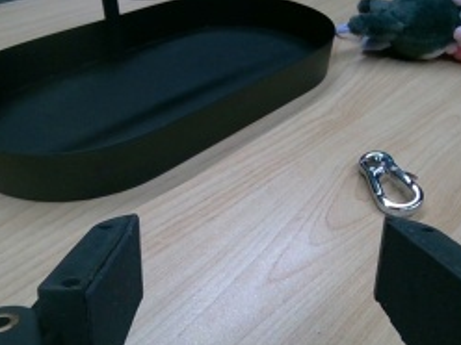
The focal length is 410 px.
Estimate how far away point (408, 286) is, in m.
0.088
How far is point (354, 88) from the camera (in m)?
0.307
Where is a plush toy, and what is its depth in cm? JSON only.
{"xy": [417, 28], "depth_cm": 32.2}
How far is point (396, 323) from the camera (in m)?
0.093
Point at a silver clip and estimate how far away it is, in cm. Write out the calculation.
Pixel: (378, 166)
Endpoints: (373, 192), (407, 174)
Apparent span = sqrt((407 - 373)**2 + (192 - 174)**2) = 38 px
Real span ~ 2.1 cm
Depth = focal length * real span / apparent span = 410 * 2.1 / 38 = 22.7 cm
